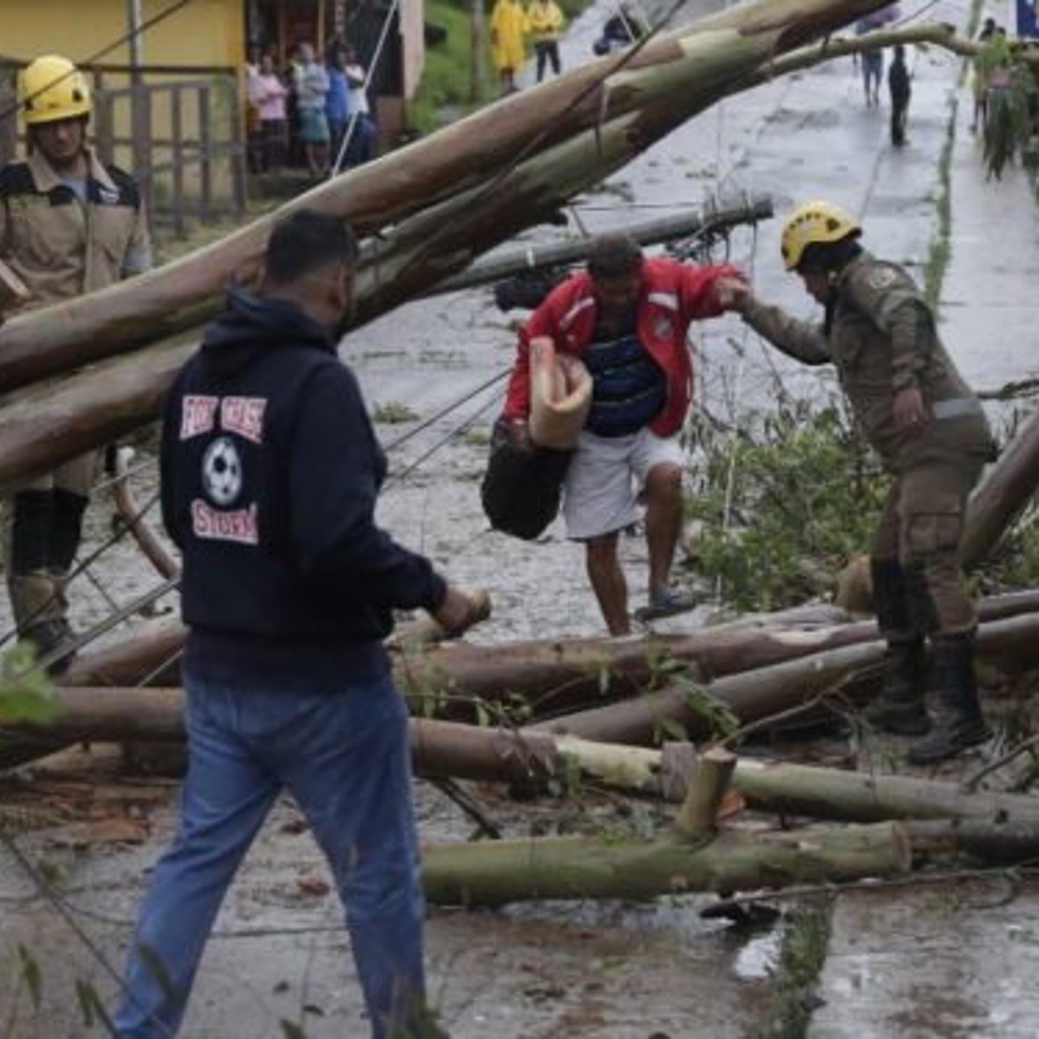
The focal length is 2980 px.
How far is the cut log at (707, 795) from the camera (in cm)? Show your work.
Endpoints: (723, 748), (691, 843)
True span ≈ 24.6 cm
Span in the image = √((723 - 691)² + (843 - 748)²) = 100 px
Depth = focal length · true span / span in the image = 2980 · 24.6 / 100 = 733.1 cm
